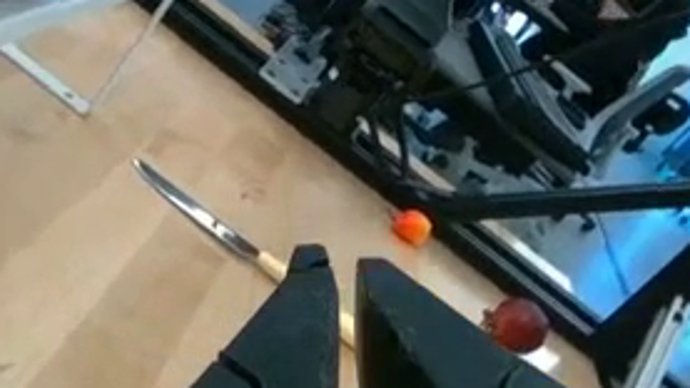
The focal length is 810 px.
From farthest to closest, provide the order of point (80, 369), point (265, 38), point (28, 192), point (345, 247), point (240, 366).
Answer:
point (265, 38)
point (345, 247)
point (28, 192)
point (80, 369)
point (240, 366)

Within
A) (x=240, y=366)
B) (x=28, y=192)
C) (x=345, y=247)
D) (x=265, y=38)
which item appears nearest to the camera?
(x=240, y=366)

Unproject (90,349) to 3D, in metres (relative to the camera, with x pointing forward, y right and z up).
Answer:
(0.385, -0.124, -0.075)

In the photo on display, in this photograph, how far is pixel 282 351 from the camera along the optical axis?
0.077m

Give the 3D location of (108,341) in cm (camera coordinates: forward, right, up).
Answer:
(39.6, -11.8, -7.3)

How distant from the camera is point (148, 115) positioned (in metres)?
0.606

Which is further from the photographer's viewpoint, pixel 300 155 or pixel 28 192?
pixel 300 155

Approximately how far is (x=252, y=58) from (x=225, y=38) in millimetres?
34

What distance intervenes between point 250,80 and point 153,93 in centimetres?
15.6

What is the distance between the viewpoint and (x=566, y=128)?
4.014 ft

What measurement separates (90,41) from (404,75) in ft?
0.969

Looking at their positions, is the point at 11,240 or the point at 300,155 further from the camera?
the point at 300,155

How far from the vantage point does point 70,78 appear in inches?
22.37

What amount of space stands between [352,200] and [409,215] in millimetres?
56

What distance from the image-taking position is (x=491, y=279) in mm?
830

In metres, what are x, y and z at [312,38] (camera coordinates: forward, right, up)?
(0.929, -0.040, 0.181)

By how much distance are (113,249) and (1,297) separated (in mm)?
91

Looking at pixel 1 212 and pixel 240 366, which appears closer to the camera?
pixel 240 366

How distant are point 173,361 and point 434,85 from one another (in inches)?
32.54

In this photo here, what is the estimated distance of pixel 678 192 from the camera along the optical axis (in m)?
0.781

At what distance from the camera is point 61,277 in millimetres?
408

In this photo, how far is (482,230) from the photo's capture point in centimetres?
87.6

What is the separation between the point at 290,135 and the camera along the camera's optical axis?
769 millimetres
